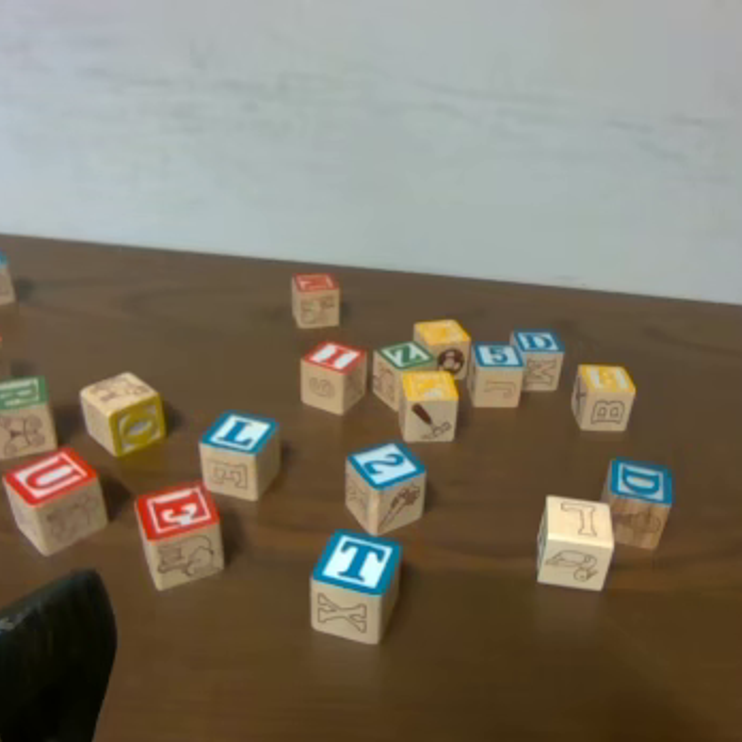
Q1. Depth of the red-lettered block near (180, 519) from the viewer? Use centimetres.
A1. Roughly 29.4cm.

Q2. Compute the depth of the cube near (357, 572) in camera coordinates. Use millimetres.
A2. Approximately 279mm.

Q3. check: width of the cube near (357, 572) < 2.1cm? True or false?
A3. false

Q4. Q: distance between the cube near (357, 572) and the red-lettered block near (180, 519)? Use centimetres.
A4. I'd say 8.1cm.

